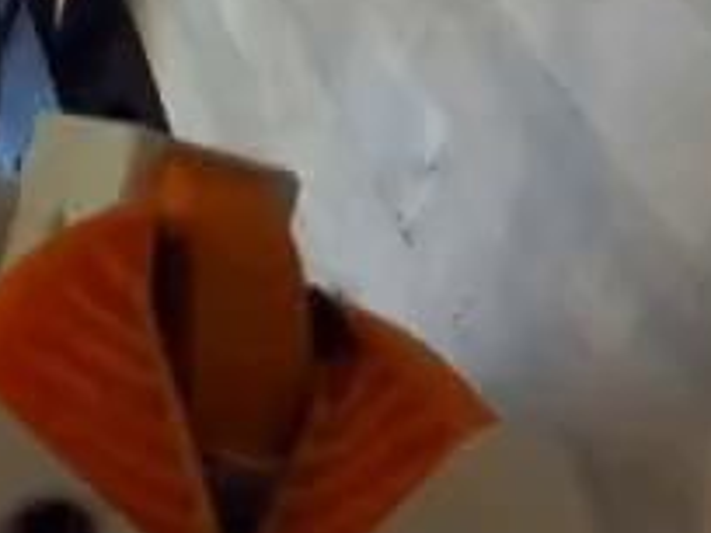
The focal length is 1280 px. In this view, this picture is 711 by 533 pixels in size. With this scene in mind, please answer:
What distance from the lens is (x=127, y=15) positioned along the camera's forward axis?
2.640 ft

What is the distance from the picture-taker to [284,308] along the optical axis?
18.4 cm

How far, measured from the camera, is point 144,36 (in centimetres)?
76.7

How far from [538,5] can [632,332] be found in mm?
106

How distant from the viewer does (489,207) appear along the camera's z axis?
1.319ft

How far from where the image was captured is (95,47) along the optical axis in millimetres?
874

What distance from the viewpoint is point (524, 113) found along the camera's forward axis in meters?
0.389

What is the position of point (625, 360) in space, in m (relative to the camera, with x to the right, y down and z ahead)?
(0.069, 0.024, 0.341)

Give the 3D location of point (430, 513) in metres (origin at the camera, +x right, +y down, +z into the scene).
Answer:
(0.008, 0.029, 0.155)

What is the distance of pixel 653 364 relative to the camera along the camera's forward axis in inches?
13.04

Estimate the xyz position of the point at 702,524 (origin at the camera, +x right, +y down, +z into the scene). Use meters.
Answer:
(0.080, 0.060, 0.313)

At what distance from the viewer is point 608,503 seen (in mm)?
344

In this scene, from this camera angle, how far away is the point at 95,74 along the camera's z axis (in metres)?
0.865
